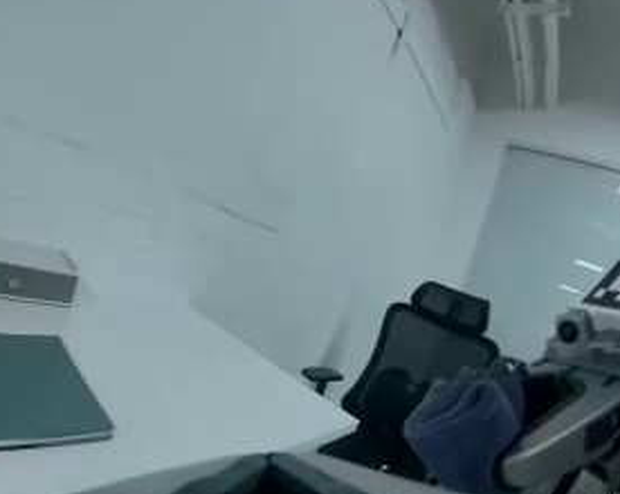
Length of the straight line joining the point at x=12, y=75 and the point at x=515, y=21? I need it in meters. No need to be exact. Digits only. 2.34
How much extra depth does the point at x=416, y=90 have over the point at x=162, y=88? I need it in meters. No need to be exact. Digits only. 1.07
What depth does the camera see the point at x=167, y=304 at? I need it in meters. No need to be exact. Digits only. 0.91
